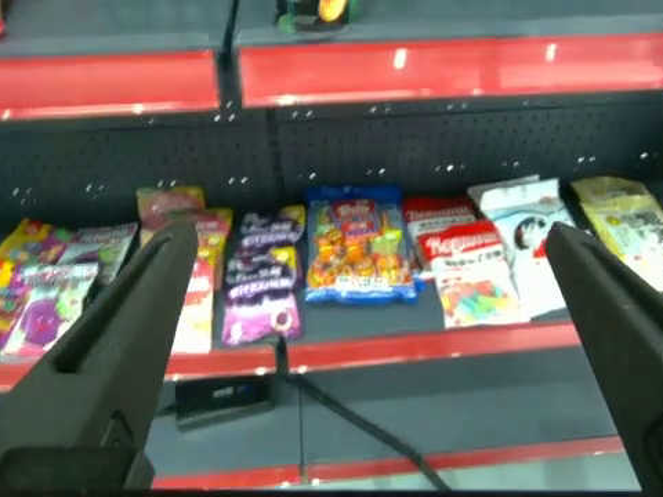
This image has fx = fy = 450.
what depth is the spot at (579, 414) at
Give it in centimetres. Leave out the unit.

93.6

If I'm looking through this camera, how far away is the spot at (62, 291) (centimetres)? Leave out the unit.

64.7

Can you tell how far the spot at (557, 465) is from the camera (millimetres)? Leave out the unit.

955

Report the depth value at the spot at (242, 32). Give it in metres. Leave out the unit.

0.336

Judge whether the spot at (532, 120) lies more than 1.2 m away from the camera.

No.

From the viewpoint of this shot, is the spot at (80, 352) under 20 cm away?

Yes.

